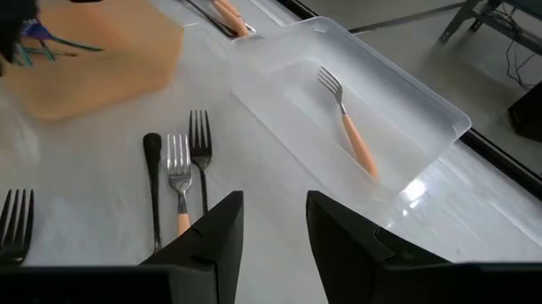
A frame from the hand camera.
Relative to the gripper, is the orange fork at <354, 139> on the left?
No

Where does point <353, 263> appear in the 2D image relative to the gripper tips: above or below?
Below

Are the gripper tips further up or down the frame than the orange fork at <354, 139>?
Down

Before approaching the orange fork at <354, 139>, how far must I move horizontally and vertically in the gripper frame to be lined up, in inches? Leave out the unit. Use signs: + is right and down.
[4.5, 2.1]

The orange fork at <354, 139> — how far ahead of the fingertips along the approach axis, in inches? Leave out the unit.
9.9

